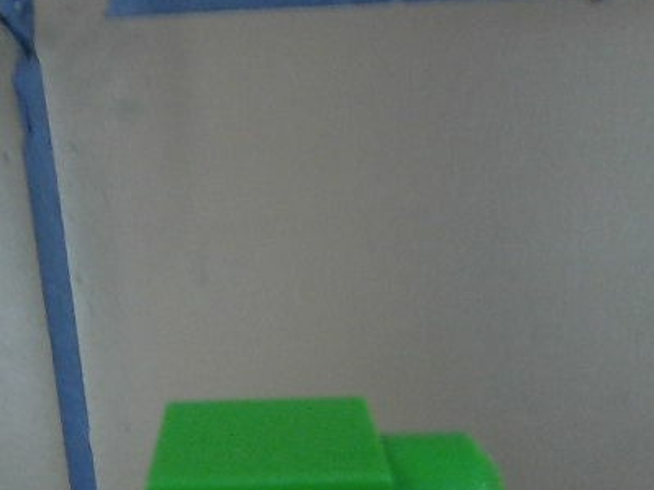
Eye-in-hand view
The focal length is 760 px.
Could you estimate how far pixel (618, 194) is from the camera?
26.0 centimetres

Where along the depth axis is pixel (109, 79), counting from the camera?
24.1 centimetres

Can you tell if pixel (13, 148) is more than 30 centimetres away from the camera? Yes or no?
no

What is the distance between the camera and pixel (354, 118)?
24.9 centimetres

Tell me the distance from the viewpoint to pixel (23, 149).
24.5 centimetres

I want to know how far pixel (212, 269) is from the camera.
25.9 centimetres

